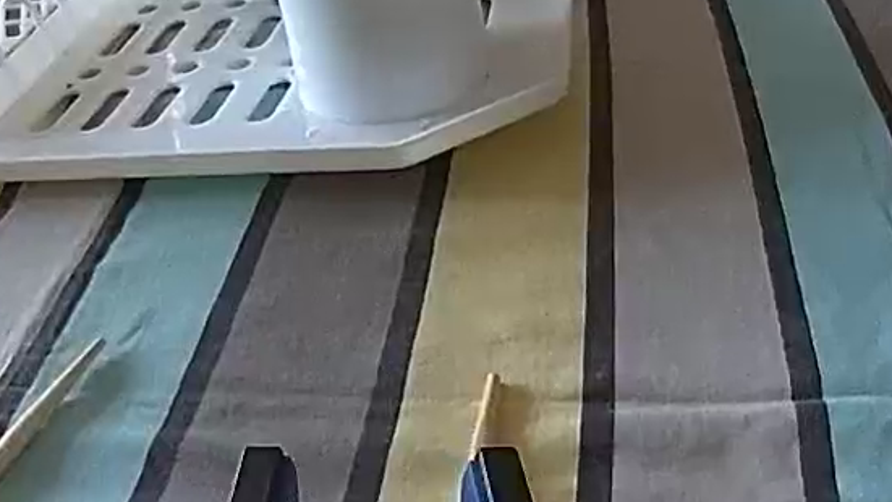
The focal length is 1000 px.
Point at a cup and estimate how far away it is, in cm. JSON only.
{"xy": [381, 23], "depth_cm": 30.4}
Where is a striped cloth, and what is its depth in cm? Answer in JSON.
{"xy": [831, 339], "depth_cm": 23.4}
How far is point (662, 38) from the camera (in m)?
0.371
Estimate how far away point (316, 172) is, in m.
0.324
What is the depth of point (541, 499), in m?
0.211
